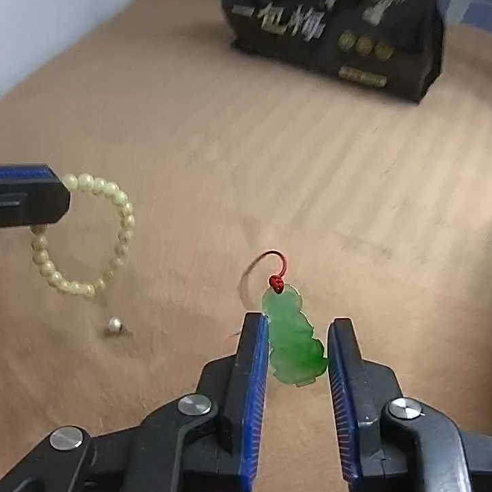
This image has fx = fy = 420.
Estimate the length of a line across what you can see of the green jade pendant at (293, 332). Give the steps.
Real size ≈ 3.2 cm
Opposite edges: (287, 285), (301, 385)
Size in pixels = √((301 - 287)² + (385 - 285)²) = 101 px
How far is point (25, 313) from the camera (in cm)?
24.9
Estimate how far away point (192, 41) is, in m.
0.477
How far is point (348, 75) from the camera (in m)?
0.388
